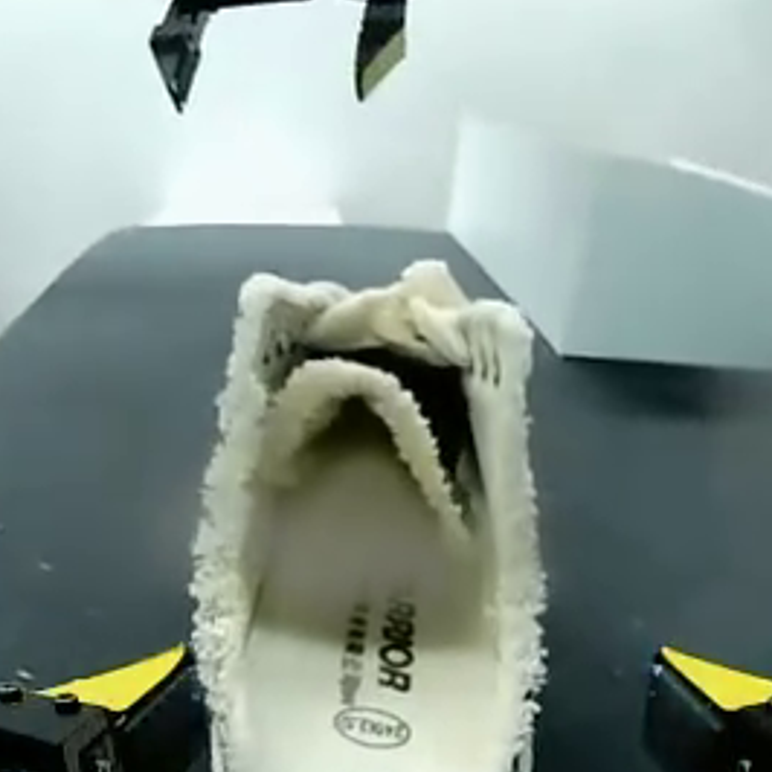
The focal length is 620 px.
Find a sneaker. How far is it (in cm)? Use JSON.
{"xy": [364, 544], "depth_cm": 16.4}
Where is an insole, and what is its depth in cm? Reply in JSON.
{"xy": [378, 715], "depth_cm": 12.8}
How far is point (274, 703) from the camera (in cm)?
12.5
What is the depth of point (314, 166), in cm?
140.7
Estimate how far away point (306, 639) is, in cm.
14.4
